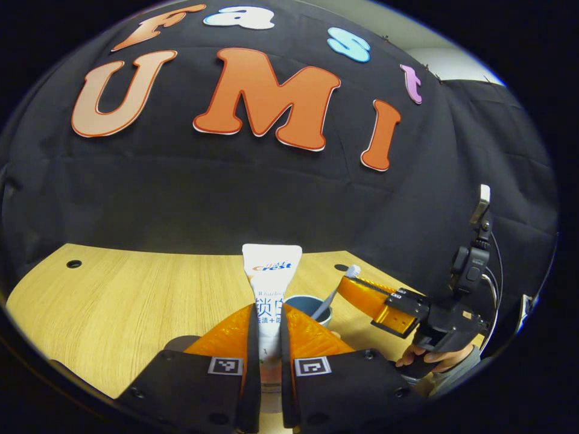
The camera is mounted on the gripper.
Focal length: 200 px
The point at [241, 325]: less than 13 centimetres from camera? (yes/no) Yes
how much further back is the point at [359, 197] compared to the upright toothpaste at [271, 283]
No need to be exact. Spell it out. Fifty-six centimetres
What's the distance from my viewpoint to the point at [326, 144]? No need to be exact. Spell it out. Fifty-four centimetres
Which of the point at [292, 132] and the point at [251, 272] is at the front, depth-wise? The point at [251, 272]
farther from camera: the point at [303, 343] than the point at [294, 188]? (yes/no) No
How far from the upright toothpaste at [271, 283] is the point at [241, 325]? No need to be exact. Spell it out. Four centimetres
